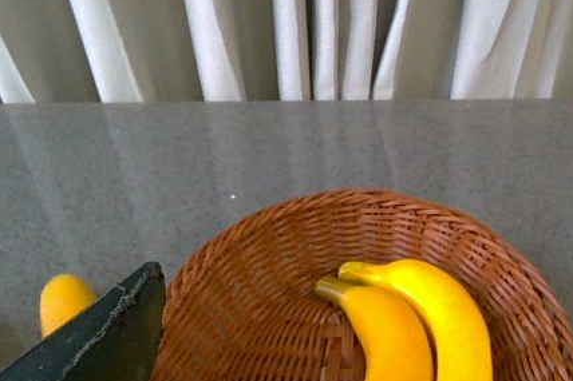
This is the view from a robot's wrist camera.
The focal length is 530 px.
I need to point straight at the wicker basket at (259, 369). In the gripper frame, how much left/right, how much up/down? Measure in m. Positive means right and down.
[-0.060, 0.213]
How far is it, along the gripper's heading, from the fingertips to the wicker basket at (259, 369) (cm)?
14.8
